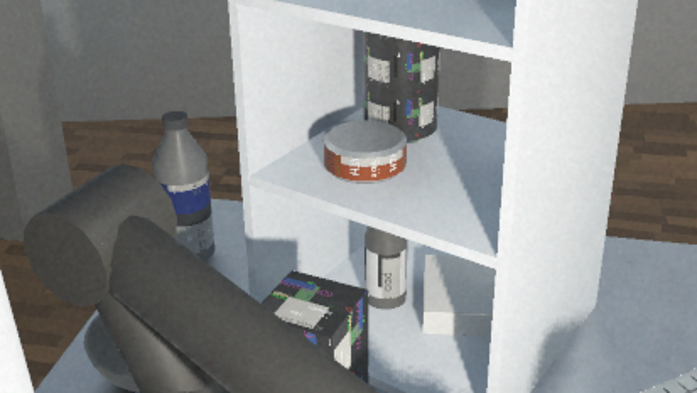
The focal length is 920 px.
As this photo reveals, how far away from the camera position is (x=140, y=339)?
65.8cm

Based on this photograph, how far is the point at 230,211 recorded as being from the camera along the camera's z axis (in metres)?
1.28

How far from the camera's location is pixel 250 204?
37.44 inches

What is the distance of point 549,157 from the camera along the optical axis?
2.642ft

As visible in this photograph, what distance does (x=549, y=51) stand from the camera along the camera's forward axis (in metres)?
0.74

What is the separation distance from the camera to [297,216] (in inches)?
40.60

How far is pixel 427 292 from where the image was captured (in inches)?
40.65

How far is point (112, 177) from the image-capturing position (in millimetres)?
661

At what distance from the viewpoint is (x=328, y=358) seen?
57.1cm
